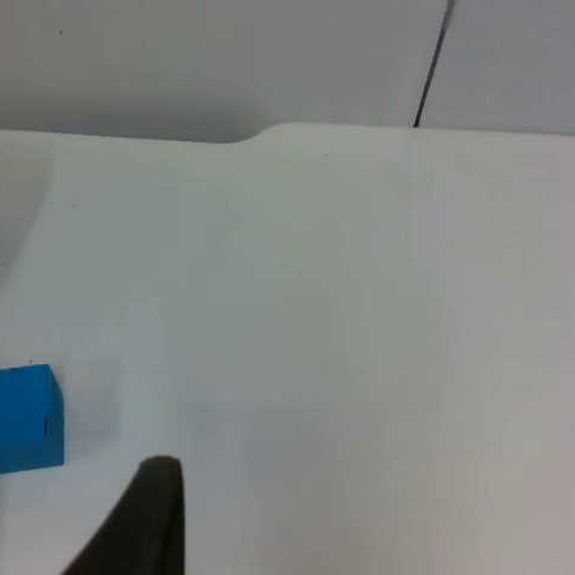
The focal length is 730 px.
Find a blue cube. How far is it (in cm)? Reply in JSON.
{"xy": [14, 406], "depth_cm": 44.3}
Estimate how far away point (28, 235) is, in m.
0.578
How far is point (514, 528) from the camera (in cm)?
44.5
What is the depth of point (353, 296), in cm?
53.8
